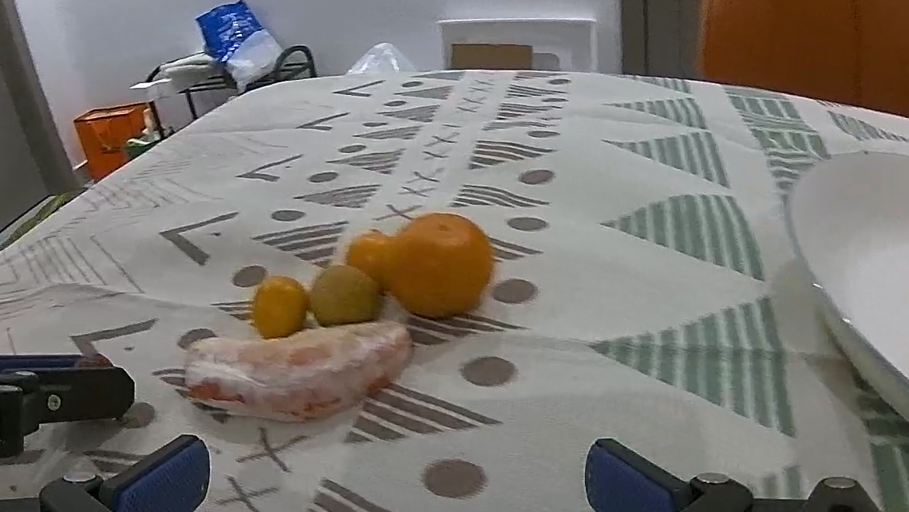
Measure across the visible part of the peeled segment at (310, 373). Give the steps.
Actual span ≈ 8.3 cm
Edge pixels: (185, 386), (406, 364)
Apparent span = sqrt((406 - 185)^2 + (386 - 364)^2) = 222 px
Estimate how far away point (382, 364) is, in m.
0.204
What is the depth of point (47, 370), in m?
0.179
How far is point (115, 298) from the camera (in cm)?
28.4
